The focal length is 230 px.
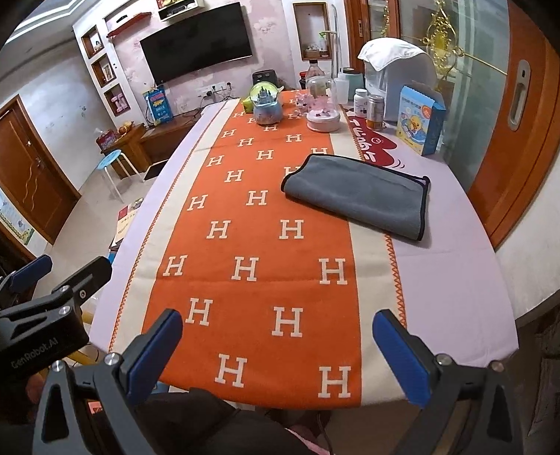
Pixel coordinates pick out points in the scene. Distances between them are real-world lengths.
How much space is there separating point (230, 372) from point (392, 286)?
0.281 metres

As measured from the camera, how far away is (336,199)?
1.394 feet

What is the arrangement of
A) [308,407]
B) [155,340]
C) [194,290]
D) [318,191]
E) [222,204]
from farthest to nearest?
[222,204] → [318,191] → [194,290] → [308,407] → [155,340]

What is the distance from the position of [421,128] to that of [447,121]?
34.1 cm

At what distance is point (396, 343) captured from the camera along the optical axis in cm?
8.3

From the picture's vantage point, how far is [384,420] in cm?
63.7

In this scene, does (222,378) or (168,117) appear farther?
(168,117)

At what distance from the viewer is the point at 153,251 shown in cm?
44.3

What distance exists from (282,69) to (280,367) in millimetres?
2390

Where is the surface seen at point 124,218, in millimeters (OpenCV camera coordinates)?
(-694, -52, 837)

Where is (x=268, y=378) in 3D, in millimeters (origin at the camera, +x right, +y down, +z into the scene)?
(-15, 208, 261)

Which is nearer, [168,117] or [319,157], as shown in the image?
[319,157]

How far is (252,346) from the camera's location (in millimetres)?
296

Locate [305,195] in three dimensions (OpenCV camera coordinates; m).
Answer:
(0.050, -0.064, 0.446)

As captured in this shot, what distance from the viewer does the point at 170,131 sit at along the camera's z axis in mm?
2016

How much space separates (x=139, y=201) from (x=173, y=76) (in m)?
1.859

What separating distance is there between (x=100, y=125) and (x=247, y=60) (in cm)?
224.9

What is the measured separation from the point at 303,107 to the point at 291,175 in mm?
389

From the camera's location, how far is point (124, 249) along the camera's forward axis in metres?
0.464

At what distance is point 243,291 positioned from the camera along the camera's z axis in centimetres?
35.5

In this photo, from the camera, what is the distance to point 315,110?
650 millimetres

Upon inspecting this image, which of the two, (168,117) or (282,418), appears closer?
(282,418)

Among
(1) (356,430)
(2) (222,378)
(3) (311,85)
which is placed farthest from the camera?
(1) (356,430)
